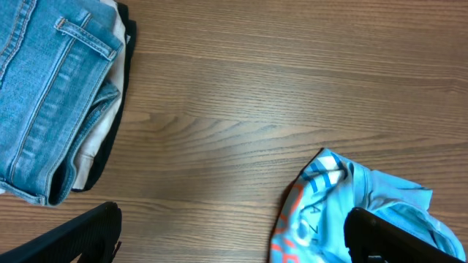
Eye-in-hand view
gripper advance to level with the black garment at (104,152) ... 20.4 centimeters.
the black garment L-R distance from jaws ... Left 17.6 centimeters.
